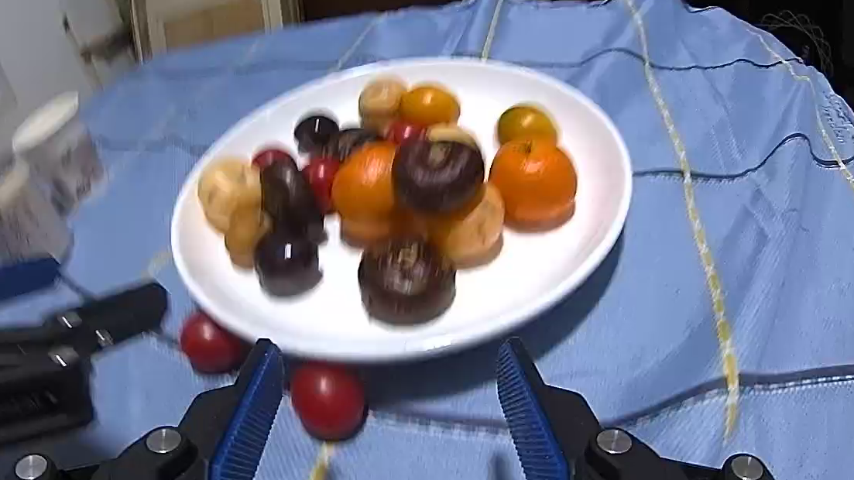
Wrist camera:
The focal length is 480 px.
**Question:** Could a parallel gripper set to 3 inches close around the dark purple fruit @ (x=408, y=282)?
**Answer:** yes

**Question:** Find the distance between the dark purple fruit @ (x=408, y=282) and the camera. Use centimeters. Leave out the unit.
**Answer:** 19.8

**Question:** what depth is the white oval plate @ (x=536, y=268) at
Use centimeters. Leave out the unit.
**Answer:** 21.6

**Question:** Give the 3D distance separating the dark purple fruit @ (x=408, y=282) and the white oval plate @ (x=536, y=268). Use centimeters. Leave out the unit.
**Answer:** 6.4

